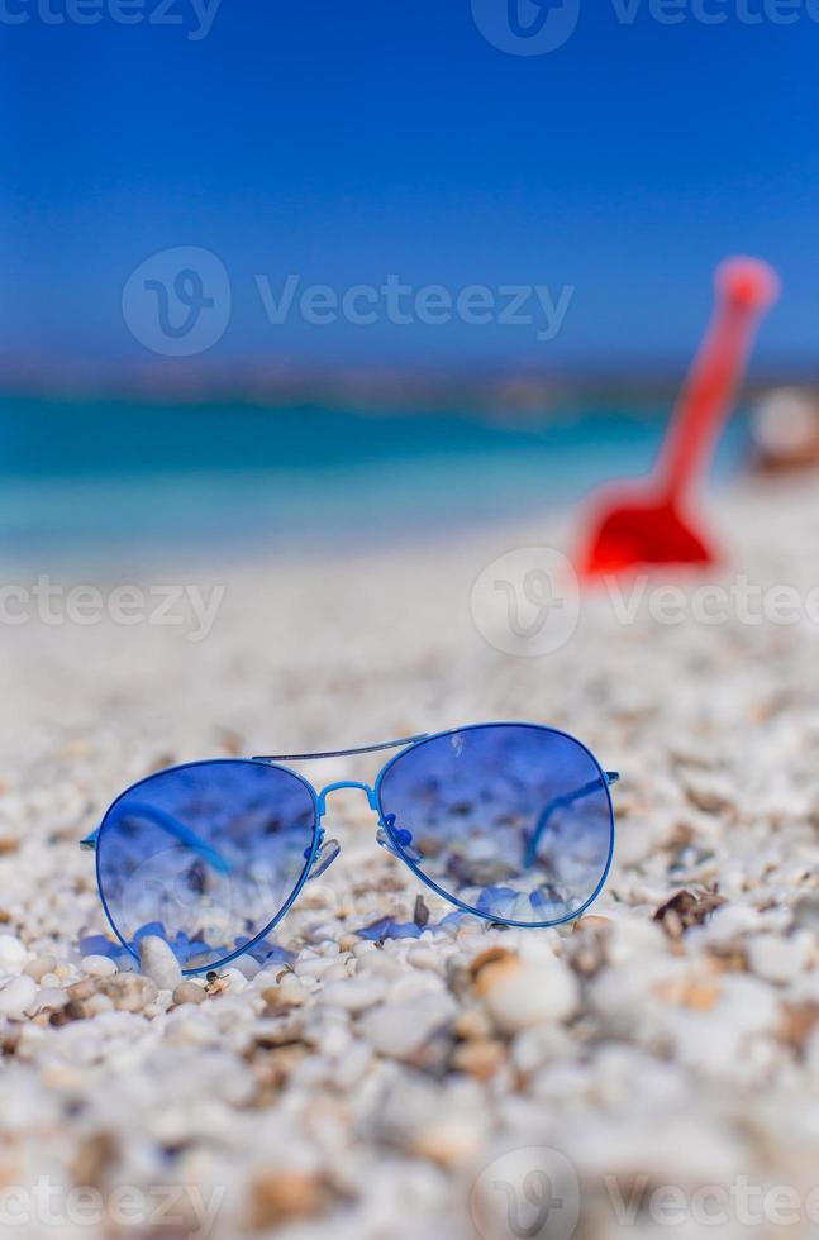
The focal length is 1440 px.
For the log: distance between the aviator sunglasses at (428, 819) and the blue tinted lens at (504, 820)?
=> Looks like 0.8 inches.
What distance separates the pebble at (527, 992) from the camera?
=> About 12.0 inches.
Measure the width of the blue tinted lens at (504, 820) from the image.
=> About 2.5 inches, judging by the image.
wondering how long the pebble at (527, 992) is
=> close to 0.9 inches
